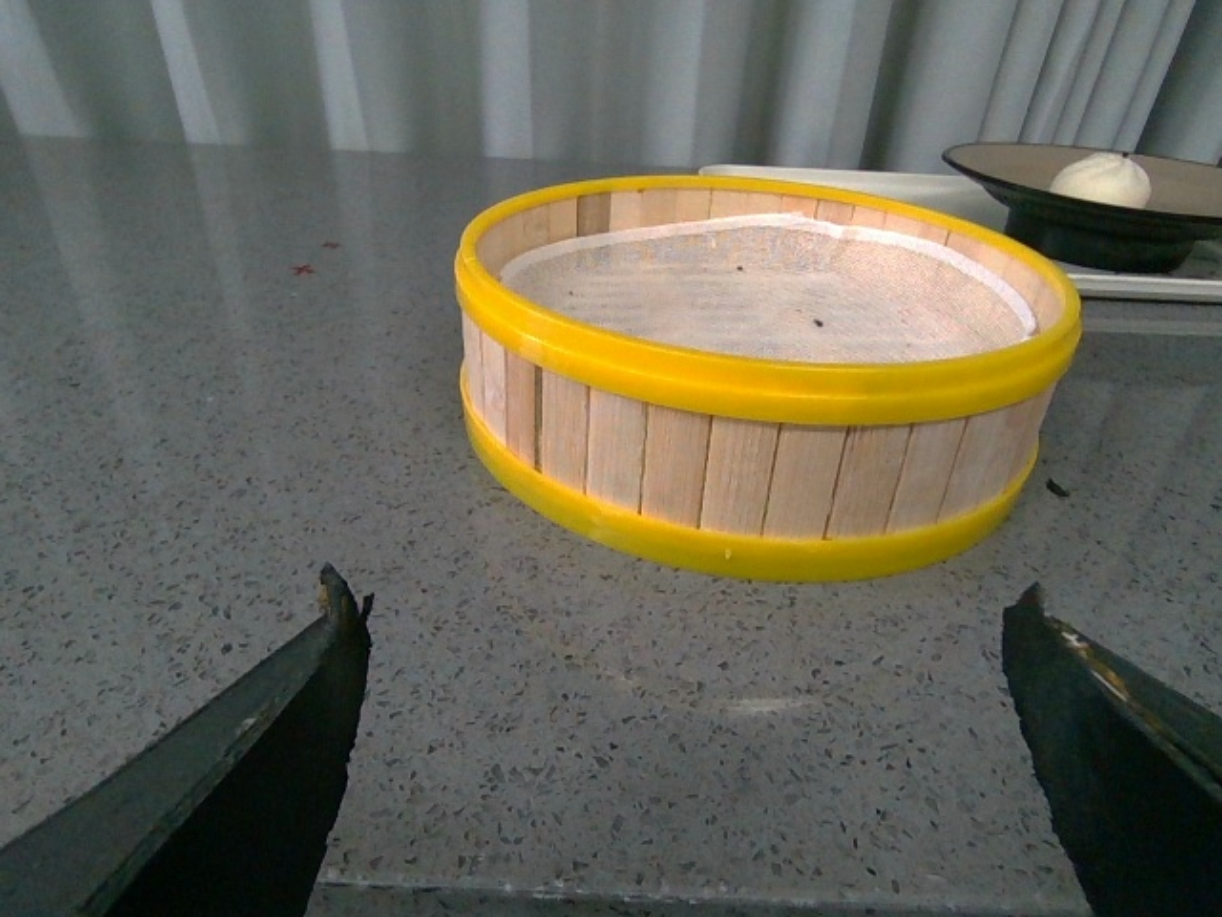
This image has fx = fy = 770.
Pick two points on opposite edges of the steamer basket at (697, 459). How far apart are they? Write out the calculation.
Physical size ≈ 17.9 cm
Edge pixels: (465, 341), (1041, 416)
Apparent size = √((1041 - 465)² + (416 - 341)²) = 581 px
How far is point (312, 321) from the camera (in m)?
0.370
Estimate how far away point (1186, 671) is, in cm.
20.2
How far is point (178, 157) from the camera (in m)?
0.679
